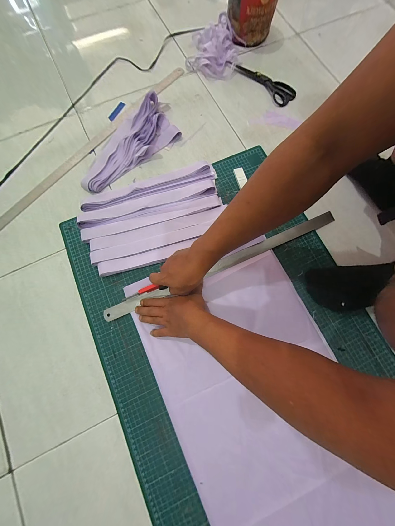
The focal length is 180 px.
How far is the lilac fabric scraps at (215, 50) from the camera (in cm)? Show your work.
Edges: (221, 12), (221, 79)
Actual size ≈ 21.7 cm
Size in pixels = 79 − 12 = 67 px
Depth = focal length × actual size ÷ size in pixels = 180 × 21.7 ÷ 67 = 58.3 cm
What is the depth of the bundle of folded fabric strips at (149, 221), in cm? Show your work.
Edges: (81, 241), (219, 198)
Actual size ≈ 37.3 cm
Size in pixels = √((219 − 81)² + (241 − 198)²) = 145 px
Depth = focal length × actual size ÷ size in pixels = 180 × 37.3 ÷ 145 = 46.3 cm
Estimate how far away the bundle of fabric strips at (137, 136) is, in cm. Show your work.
Edges: (80, 183), (169, 121)
Actual size ≈ 30.3 cm
Size in pixels = √((169 − 80)² + (183 − 121)²) = 108 px
Depth = focal length × actual size ÷ size in pixels = 180 × 30.3 ÷ 108 = 50.5 cm
